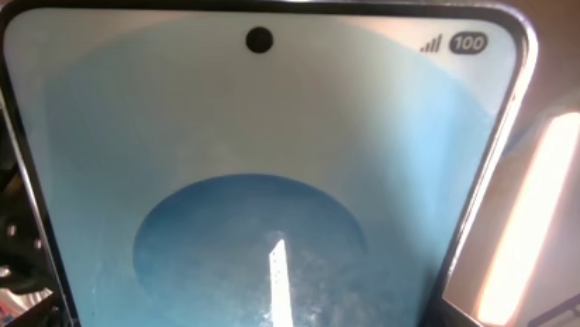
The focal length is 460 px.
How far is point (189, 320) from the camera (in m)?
0.08
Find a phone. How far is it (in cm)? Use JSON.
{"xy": [262, 130], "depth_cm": 6.5}
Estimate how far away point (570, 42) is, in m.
0.80
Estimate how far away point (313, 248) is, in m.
0.08
